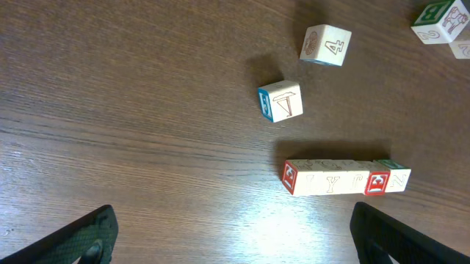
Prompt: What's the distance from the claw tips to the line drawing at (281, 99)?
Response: 5.6 in, roughly.

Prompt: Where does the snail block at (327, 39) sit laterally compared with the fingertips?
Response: It's 3.2 in right.

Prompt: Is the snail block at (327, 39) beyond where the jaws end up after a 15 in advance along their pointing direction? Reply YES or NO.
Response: NO

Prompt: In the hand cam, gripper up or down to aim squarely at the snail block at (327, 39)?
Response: Go up to aim at the snail block at (327, 39).

